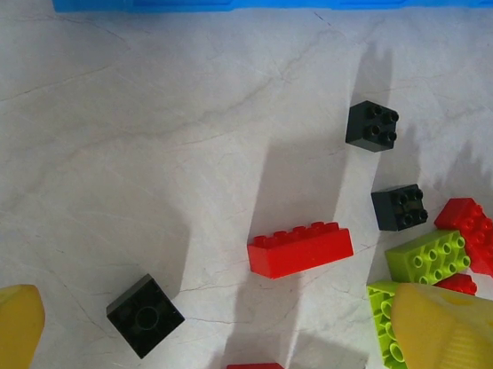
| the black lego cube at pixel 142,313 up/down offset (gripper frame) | 86 mm down |
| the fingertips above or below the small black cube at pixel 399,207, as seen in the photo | below |
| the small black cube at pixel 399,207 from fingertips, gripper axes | 143 mm right, 69 mm down, 160 mm forward |
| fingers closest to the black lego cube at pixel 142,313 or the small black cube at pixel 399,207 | black lego cube |
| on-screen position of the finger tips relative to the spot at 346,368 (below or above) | above |
